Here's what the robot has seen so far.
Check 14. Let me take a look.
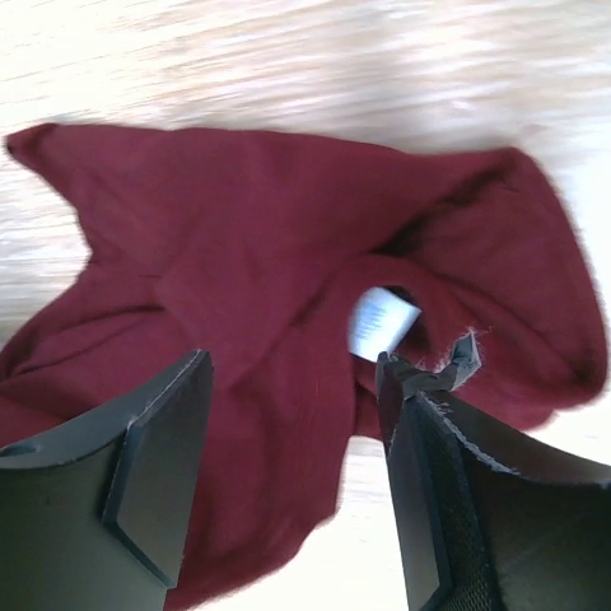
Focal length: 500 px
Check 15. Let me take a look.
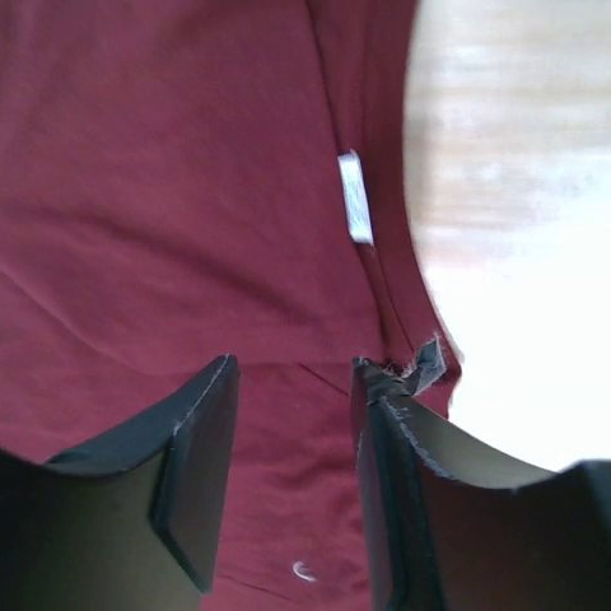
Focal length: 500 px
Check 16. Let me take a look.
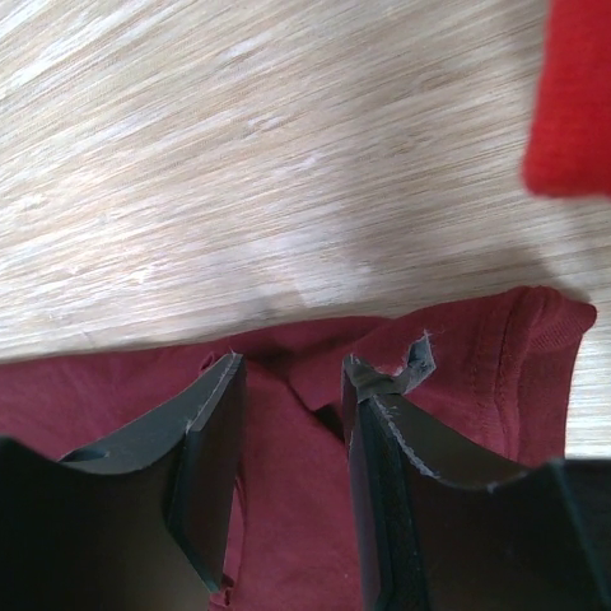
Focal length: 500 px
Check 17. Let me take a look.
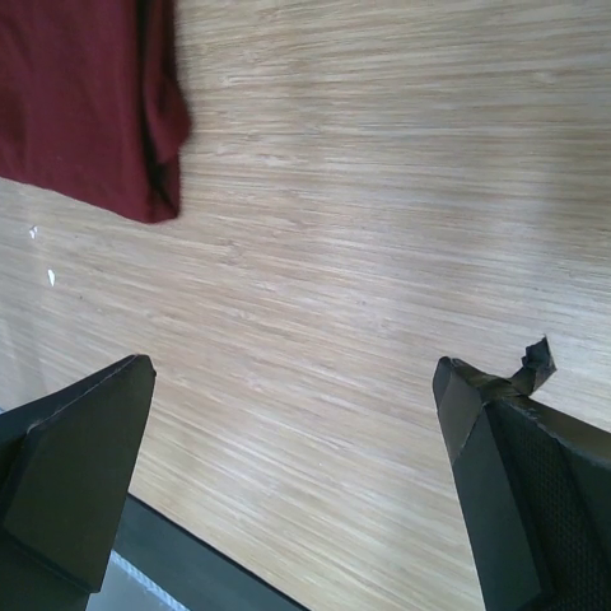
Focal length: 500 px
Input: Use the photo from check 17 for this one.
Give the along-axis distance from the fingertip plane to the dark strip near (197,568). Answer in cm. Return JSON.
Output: {"value_cm": 3}
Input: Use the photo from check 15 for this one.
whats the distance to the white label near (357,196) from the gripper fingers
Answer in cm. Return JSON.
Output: {"value_cm": 9}
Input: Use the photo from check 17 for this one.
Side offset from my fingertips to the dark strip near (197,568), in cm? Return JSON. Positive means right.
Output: {"right_cm": -9}
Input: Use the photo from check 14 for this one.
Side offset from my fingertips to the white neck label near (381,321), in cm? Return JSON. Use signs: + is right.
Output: {"right_cm": 3}
